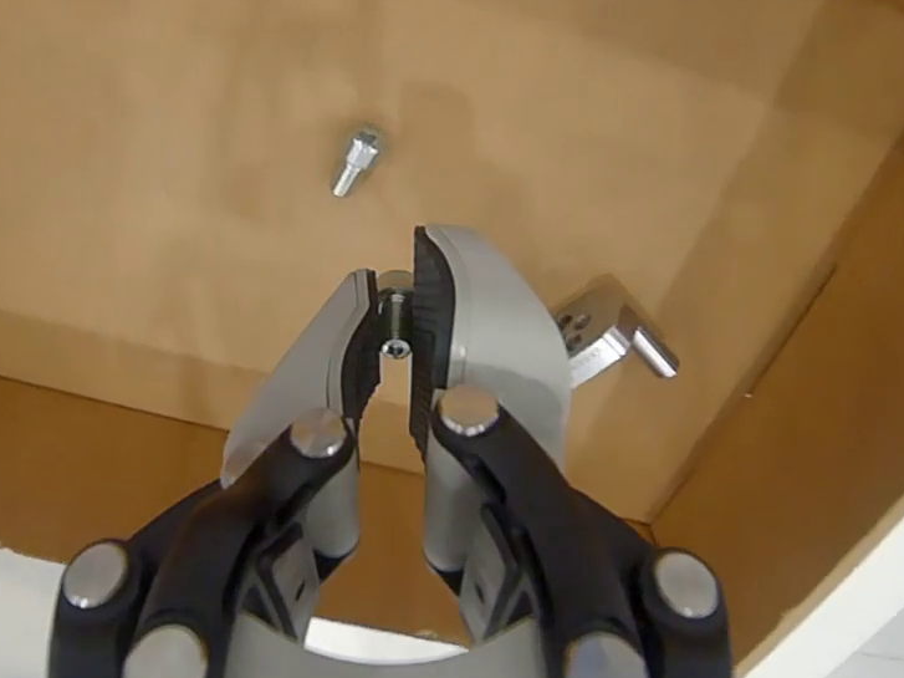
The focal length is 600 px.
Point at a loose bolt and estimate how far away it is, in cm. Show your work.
Pixel: (353, 159)
Edge pixels: (344, 197), (372, 127)
Size in the image = sqrt((372 - 344)^2 + (197 - 127)^2) = 75 px
Actual size: about 2.2 cm
Depth = focal length * actual size / size in the image = 600 * 2.2 / 75 = 17.6 cm
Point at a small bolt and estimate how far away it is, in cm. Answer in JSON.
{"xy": [392, 324], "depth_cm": 12.6}
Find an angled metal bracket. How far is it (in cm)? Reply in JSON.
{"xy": [614, 345], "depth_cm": 17.6}
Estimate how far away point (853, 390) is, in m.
0.168
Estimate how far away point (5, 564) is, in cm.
28.1
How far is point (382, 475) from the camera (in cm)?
22.6
